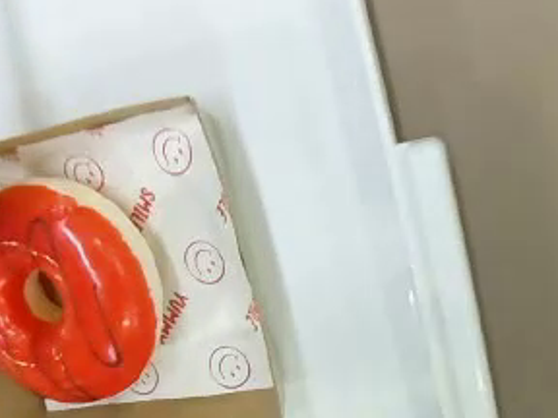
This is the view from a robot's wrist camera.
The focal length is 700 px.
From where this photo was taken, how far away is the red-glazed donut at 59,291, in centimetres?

Somewhere near 25.9 centimetres.

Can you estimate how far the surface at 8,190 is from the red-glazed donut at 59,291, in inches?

Straight line: 1.7 inches.

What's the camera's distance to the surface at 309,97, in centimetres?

24.2 centimetres from the camera.

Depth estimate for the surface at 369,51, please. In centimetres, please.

Estimated at 21.8 centimetres.

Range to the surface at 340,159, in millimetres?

Roughly 243 millimetres.

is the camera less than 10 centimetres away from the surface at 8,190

nope

